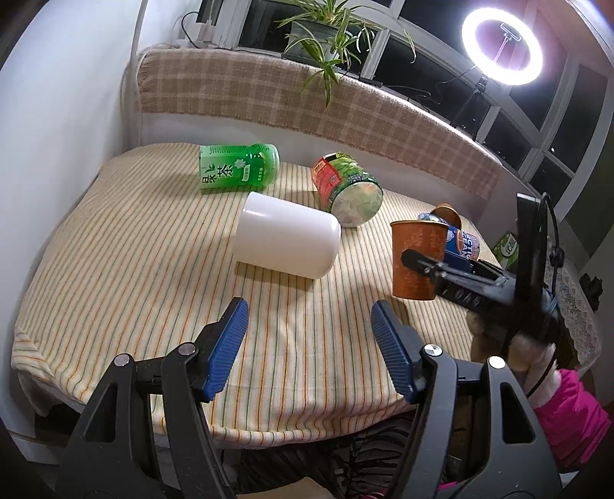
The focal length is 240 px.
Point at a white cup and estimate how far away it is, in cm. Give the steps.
Pixel: (284, 236)
Opposite edges: (238, 224), (338, 250)
Apparent size = √((338 − 238)² + (250 − 224)²) = 103 px
Physical size ≈ 9.5 cm
Depth = focal length × physical size / apparent size = 240 × 9.5 / 103 = 22.1 cm
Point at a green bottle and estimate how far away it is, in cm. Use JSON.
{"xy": [225, 165], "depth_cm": 29.4}
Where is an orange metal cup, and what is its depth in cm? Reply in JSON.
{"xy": [425, 236], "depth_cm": 22.0}
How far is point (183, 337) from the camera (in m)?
0.172
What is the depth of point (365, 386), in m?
0.188
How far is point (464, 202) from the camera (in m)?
0.583
